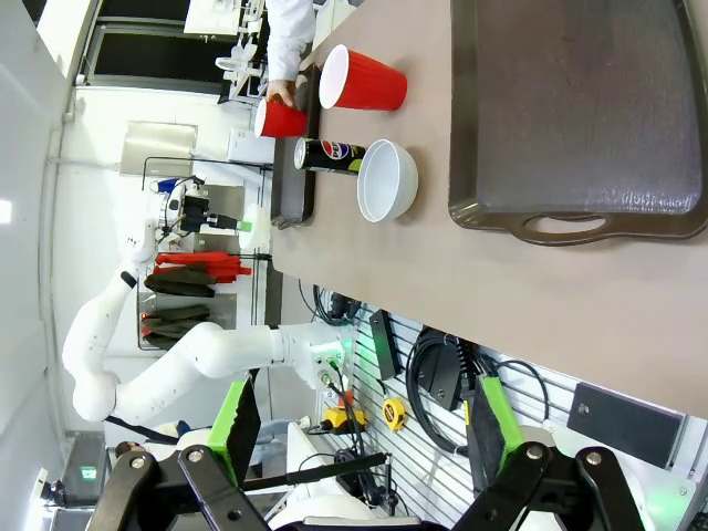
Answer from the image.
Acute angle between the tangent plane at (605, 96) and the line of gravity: 90°
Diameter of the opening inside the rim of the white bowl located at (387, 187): 11.0 centimetres
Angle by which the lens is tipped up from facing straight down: 63°
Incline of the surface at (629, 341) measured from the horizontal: 0°
